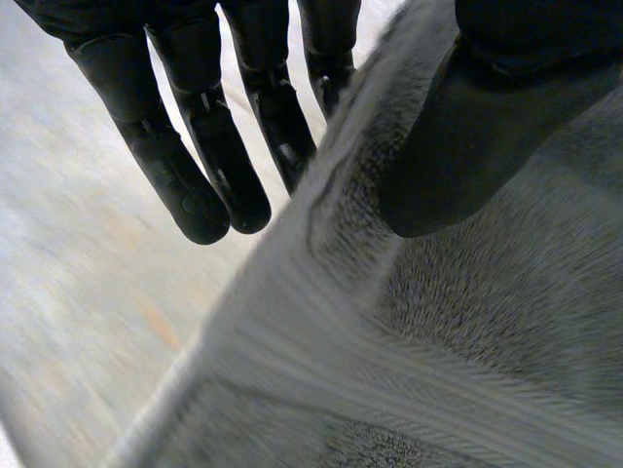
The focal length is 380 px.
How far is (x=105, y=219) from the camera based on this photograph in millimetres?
482

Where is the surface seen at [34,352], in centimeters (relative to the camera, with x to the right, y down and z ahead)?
(-33.1, 13.7, 45.0)

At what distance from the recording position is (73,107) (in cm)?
51.4

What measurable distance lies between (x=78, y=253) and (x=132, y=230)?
0.073 m

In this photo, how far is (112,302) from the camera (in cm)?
46.2

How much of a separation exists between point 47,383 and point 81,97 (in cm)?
37.0

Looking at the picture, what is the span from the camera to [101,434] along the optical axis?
43.0cm

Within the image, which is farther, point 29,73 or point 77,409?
point 29,73

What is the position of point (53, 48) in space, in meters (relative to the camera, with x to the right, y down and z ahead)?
(-0.365, -0.266, 0.533)

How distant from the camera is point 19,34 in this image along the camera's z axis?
0.536m

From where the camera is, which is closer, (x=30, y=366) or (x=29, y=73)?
(x=30, y=366)

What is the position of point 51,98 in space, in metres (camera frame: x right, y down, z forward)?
(-0.357, -0.189, 0.517)

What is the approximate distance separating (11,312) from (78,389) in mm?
128

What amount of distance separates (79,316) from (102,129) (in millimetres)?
246

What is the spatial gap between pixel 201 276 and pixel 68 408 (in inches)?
8.30

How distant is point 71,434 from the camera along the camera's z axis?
0.429 meters

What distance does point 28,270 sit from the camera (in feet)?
1.547

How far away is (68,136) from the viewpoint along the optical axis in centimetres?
50.6

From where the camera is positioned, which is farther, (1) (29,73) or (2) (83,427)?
(1) (29,73)

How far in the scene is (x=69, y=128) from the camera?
1.667 feet

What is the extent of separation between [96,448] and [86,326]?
0.137m
